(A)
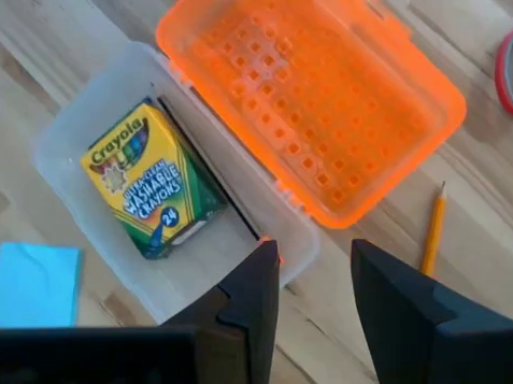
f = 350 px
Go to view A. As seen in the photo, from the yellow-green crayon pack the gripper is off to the right.
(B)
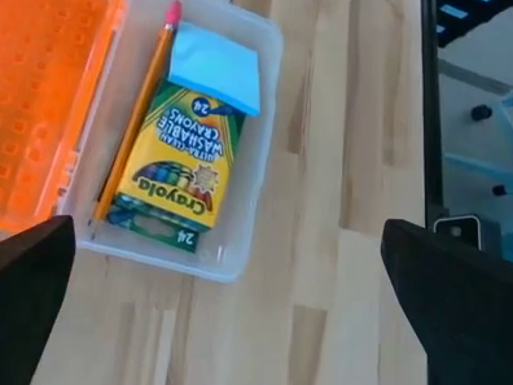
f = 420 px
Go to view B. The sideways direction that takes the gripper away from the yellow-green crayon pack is right.
